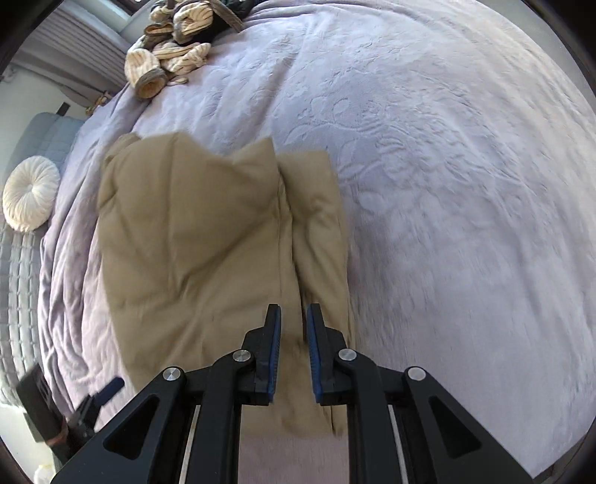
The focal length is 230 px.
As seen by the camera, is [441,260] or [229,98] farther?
[229,98]

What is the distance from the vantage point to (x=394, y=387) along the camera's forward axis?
65 millimetres

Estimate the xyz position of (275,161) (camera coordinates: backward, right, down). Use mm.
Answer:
(-188, -16, -81)

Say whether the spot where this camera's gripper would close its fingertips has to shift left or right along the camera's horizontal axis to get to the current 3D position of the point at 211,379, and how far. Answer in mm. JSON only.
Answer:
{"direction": "left", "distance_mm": 29}

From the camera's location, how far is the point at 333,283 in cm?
17.3

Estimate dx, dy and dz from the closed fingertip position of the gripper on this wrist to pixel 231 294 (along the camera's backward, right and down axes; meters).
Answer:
(-0.048, -0.051, -0.005)

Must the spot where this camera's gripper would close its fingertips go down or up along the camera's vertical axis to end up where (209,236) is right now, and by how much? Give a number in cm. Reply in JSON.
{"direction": "up", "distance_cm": 5.2}

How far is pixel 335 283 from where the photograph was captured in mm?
173

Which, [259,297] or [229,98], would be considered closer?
[259,297]

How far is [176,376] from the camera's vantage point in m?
0.066

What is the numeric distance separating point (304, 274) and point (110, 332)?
1.741ft

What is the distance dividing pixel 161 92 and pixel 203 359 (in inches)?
26.29

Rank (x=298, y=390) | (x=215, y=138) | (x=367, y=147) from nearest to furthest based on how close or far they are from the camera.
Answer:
(x=298, y=390) < (x=367, y=147) < (x=215, y=138)

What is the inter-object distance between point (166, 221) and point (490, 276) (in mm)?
283

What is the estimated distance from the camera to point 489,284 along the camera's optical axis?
14.5cm

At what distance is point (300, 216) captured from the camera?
0.200m

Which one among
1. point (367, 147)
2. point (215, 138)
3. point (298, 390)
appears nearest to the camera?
point (298, 390)

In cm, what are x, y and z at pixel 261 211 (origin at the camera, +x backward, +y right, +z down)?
(-19.4, -2.9, -3.7)

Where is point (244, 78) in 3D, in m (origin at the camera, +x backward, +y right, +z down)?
(-0.301, -0.085, -0.301)

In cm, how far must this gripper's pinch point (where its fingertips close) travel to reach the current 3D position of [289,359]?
5.4

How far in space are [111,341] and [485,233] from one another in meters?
0.700

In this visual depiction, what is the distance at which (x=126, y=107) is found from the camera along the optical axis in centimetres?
41.9

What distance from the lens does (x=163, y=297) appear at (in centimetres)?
18.3

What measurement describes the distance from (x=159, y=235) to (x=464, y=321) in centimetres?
27.2

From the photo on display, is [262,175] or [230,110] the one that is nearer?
[262,175]

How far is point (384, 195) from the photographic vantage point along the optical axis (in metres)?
0.200

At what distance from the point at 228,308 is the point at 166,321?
6.7 cm
